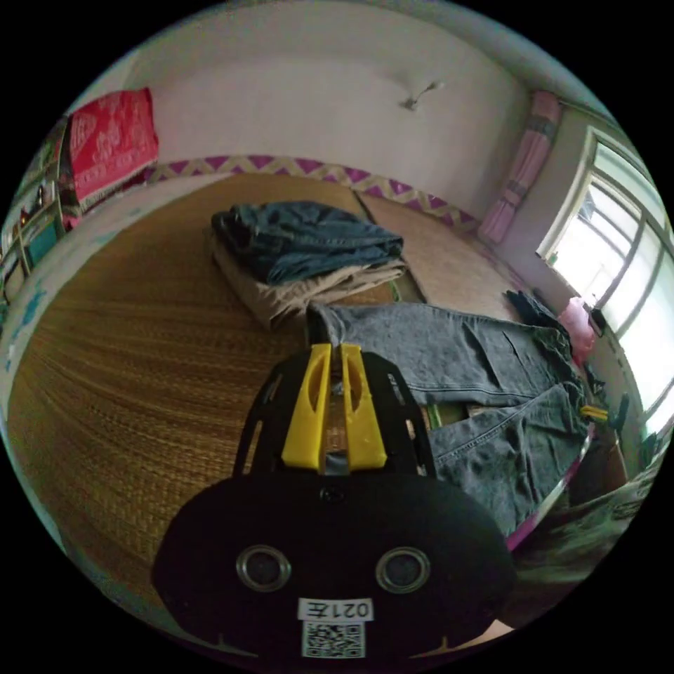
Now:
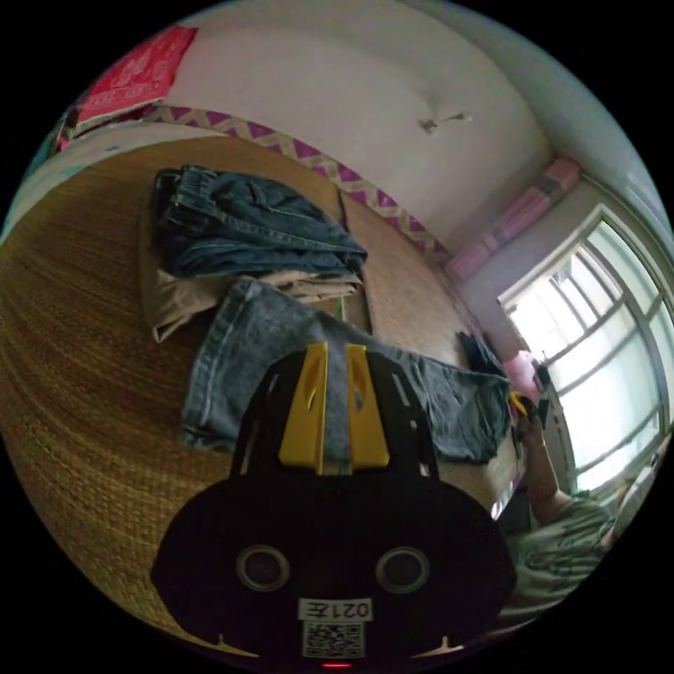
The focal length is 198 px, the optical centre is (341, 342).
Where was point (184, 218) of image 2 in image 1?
[266, 242]
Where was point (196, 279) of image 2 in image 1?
[286, 284]
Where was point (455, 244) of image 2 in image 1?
[479, 209]
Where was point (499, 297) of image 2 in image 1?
[537, 250]
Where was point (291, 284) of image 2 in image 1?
[351, 277]
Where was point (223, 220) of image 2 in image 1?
[293, 238]
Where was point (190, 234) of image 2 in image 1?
[272, 253]
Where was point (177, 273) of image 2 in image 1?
[270, 283]
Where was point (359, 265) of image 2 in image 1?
[399, 250]
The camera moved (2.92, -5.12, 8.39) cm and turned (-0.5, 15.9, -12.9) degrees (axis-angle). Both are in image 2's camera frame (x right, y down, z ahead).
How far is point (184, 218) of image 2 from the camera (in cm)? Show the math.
In image 1: (266, 242)
Lens distortion: too large to triangulate
Depth ≈ 17.0 cm
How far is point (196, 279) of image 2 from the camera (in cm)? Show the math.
In image 1: (286, 284)
Lens distortion: too large to triangulate
Depth ≈ 20.7 cm
